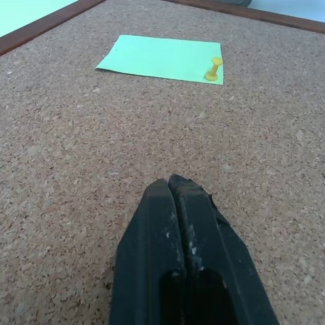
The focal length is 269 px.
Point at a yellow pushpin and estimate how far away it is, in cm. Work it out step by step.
Location: (214, 68)
Edges: (209, 81), (219, 57)
Apparent span = sqrt((219 - 209)**2 + (81 - 57)**2) = 26 px
True span ~ 1.6 cm
Depth = focal length * true span / apparent span = 269 * 1.6 / 26 = 16.6 cm
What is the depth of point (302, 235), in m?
0.095
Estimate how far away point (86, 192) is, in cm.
10.4
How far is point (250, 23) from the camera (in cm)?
22.2
